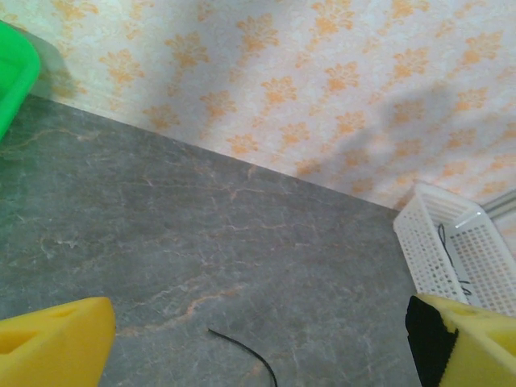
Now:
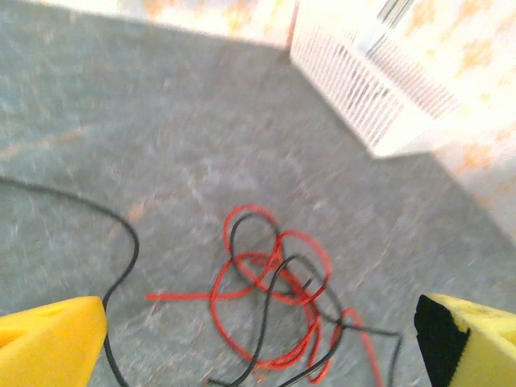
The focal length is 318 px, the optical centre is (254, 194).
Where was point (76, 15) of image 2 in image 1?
[251, 171]
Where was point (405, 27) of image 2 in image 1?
[507, 225]
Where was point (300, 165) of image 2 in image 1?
[372, 345]
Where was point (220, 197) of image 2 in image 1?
[310, 365]
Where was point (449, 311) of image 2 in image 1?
on the gripper
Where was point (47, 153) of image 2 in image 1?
[219, 305]
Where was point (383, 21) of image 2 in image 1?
[487, 211]
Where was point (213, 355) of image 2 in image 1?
out of view
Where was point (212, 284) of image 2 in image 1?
out of view
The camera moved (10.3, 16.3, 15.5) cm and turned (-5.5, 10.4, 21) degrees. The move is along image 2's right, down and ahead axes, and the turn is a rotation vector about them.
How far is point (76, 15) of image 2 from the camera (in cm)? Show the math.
Match in image 1: (251, 171)
Lens distortion: small
Without the rotation = (251, 171) rotated by (5.5, -10.4, -21) degrees = (179, 153)
Disparity in y = 153 - 15 = 138 px
Pixels from centre = 153 - 194 = -41 px
Depth = (focal length · move down - pixels from centre · move ahead) / disparity = (318 · 16.3 - (-41) · 15.5) / 138 = (5183.4 - (-635.5)) / 138 = 5818.9 / 138 = 42.2 cm
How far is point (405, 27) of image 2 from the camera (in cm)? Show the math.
Match in image 1: (507, 225)
Lens distortion: small
Without the rotation = (507, 225) rotated by (5.5, -10.4, -21) degrees = (416, 120)
Disparity in y = 120 - 27 = 93 px
Pixels from centre = 120 - 194 = -74 px
Depth = (focal length · move down - pixels from centre · move ahead) / disparity = (318 · 16.3 - (-74) · 15.5) / 93 = (5183.4 - (-1147)) / 93 = 6330.4 / 93 = 68.1 cm
